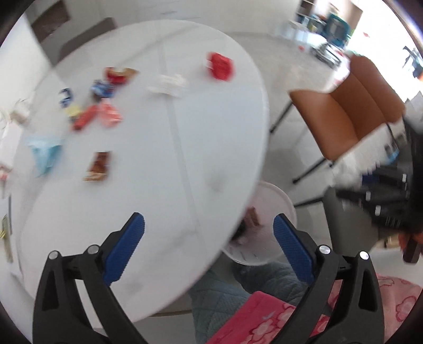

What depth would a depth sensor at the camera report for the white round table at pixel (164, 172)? 10.0in.
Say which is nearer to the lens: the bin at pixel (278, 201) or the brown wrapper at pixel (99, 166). The brown wrapper.
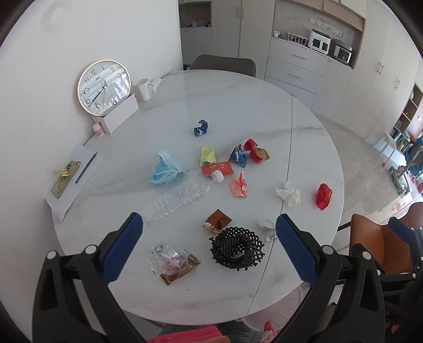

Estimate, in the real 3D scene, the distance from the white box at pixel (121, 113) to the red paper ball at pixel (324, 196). 32.7in.
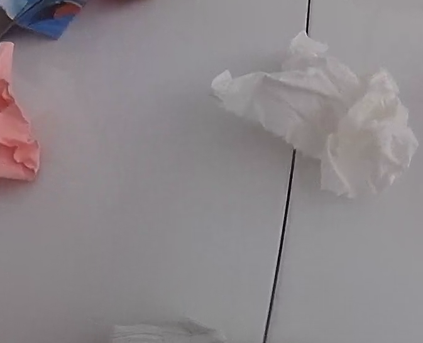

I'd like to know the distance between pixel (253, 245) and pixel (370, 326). 2.0in.
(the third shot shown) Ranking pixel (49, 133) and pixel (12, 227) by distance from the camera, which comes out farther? Pixel (49, 133).
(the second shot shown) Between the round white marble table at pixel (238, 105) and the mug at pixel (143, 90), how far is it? 18.8in.
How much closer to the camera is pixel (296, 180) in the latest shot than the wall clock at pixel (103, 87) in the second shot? 15.1in.
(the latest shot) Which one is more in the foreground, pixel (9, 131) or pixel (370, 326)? Pixel (370, 326).
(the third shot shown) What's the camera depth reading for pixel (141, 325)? 4.5in.
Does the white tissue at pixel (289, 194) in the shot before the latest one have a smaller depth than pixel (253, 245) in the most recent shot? No.
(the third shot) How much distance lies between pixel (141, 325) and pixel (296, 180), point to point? 3.1in.
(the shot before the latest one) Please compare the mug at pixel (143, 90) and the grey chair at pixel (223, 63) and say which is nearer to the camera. The mug.
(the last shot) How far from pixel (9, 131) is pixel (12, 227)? 1.6in.
